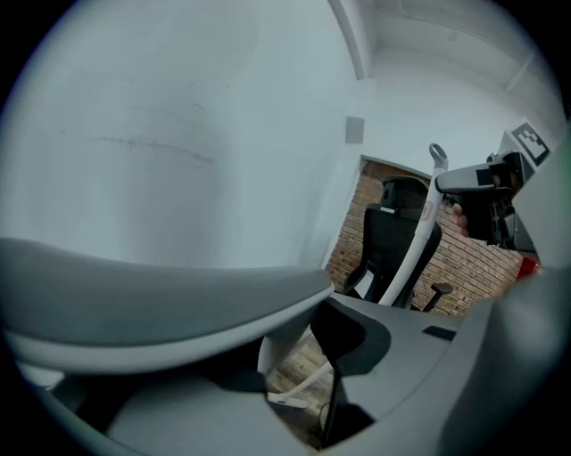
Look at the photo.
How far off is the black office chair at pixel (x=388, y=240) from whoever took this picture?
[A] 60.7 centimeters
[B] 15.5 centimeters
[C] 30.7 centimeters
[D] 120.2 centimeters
A
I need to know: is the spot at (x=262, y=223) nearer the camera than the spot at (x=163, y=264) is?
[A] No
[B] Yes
A
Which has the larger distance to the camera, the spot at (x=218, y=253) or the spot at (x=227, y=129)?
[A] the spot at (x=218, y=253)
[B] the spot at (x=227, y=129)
A
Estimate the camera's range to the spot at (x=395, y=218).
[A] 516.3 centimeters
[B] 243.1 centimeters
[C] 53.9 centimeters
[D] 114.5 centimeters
C
